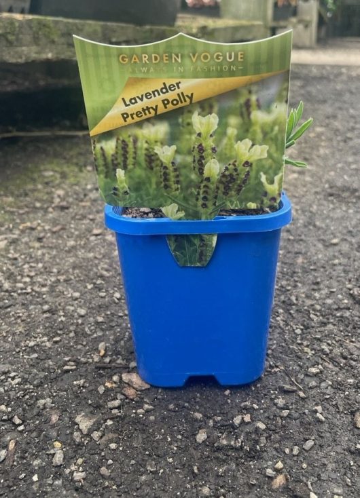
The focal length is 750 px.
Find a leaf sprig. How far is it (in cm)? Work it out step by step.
Location: (295, 132)
Edges: (293, 165), (300, 100)
Span in the image = √((300 − 293)² + (165 − 100)²) = 65 px
Actual span ≈ 4.2 cm
Distance from the camera = focal length × actual span ÷ span in the image = 750 × 4.2 ÷ 65 = 48.5 cm
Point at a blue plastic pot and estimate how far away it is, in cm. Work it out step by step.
Location: (200, 296)
Edges: (183, 384), (210, 220)
Span in the image = √((210 − 183)² + (384 − 220)²) = 166 px
Actual span ≈ 10.6 cm
Distance from the camera = focal length × actual span ÷ span in the image = 750 × 10.6 ÷ 166 = 47.9 cm
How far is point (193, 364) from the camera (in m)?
0.499
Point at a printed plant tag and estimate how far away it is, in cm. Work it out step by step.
Location: (188, 127)
Edges: (82, 86), (282, 161)
Span in the image = √((282 − 82)² + (161 − 86)²) = 214 px
Actual span ≈ 12.1 cm
Distance from the camera = focal length × actual span ÷ span in the image = 750 × 12.1 ÷ 214 = 42.4 cm
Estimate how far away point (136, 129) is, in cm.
42.6
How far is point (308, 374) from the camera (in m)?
0.518
